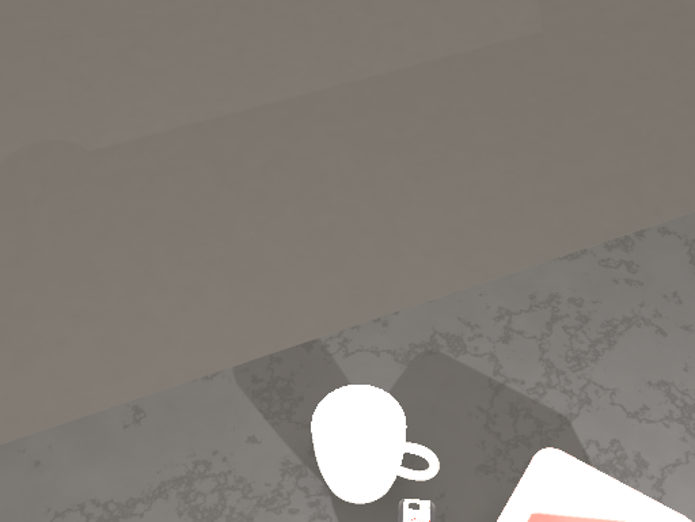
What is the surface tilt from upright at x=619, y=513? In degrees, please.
0
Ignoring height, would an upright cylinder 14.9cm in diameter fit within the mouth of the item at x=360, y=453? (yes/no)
No.
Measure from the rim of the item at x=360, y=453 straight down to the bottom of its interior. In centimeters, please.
8.9
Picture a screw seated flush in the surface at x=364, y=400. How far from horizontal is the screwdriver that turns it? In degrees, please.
2
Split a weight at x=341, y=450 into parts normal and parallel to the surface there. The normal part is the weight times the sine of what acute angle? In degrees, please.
89
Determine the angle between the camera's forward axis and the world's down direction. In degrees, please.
41
